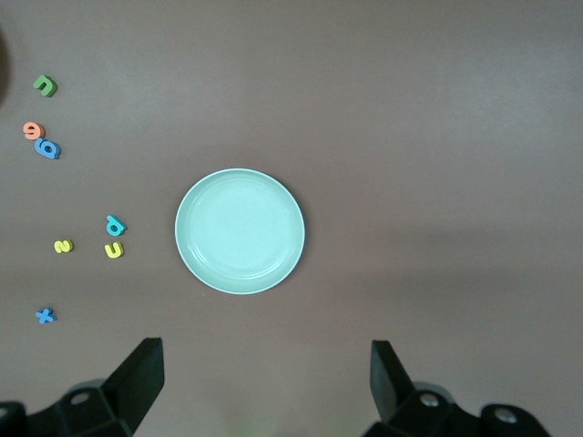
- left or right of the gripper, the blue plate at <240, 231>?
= left
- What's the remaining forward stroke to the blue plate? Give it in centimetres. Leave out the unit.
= 39.8
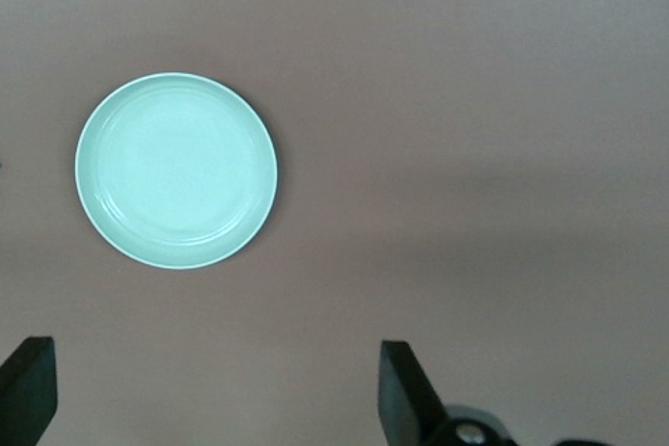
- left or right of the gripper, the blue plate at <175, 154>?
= left
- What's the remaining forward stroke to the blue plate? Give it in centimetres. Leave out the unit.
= 39.7
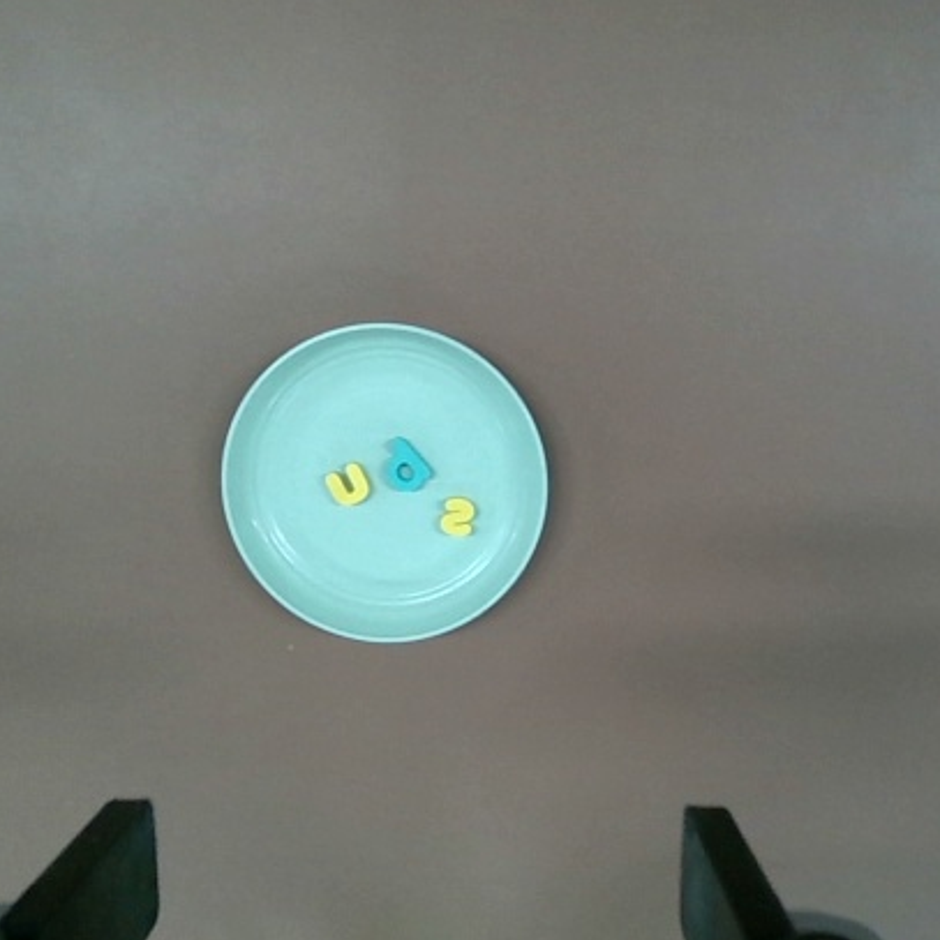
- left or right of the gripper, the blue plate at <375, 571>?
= left
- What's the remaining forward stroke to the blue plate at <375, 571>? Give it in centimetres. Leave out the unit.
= 41.2
